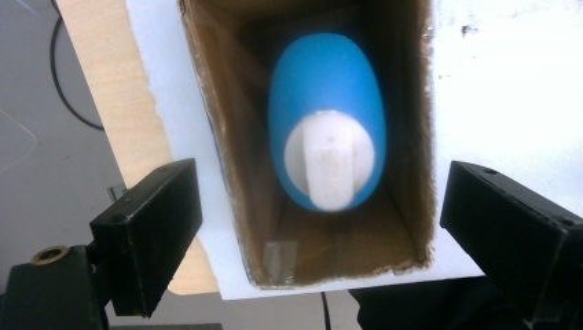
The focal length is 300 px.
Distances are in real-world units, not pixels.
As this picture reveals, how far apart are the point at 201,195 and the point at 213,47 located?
0.22 metres

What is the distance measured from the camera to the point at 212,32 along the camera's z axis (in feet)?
0.47

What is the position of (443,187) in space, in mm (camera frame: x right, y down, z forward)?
(155, 24, 301)

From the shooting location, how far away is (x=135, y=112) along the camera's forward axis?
0.32m

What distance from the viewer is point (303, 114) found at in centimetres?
11.8

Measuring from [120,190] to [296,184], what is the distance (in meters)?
0.34

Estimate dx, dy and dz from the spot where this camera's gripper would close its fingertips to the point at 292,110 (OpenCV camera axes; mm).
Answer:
(-10, -29, 10)

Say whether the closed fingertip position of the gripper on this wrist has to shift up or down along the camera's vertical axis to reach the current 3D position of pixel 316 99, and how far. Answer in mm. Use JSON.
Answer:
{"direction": "up", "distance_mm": 33}

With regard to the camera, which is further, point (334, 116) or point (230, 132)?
point (230, 132)

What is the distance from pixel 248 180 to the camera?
16.6 centimetres

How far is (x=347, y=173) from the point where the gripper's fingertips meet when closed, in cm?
1.6

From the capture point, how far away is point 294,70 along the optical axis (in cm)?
12.9

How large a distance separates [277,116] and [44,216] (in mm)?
1310

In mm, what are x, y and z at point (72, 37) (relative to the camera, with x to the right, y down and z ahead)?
(-229, -133, 309)

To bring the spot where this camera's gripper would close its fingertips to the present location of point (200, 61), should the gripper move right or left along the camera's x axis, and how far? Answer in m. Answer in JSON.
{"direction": "left", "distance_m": 0.050}

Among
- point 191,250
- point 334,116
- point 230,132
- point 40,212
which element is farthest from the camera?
point 40,212

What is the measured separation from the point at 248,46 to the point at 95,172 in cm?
101.8

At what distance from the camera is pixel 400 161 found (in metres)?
0.17

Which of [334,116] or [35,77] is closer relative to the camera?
[334,116]

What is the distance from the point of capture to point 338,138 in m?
0.10

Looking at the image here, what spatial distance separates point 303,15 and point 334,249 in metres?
0.20

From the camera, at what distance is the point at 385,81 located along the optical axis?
17.8 cm

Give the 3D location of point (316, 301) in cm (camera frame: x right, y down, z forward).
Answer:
(9.7, 49.8, 107.5)

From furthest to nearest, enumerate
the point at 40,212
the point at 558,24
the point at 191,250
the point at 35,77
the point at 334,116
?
the point at 40,212
the point at 35,77
the point at 191,250
the point at 558,24
the point at 334,116

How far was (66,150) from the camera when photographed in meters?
0.99

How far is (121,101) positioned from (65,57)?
2.652ft

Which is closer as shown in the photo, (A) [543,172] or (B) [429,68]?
(B) [429,68]
